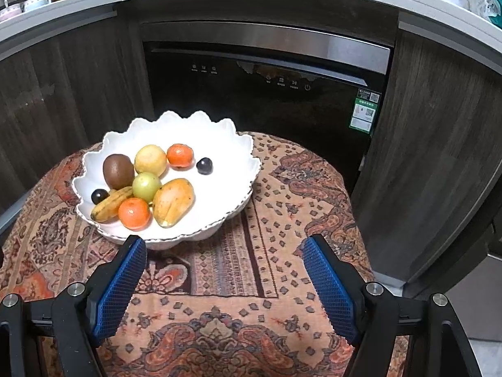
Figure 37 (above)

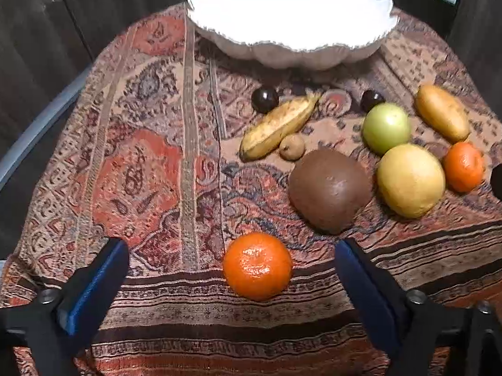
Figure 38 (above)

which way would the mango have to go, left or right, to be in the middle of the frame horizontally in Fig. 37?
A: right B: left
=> A: right
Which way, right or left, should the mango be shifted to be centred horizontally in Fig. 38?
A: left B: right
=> A: left
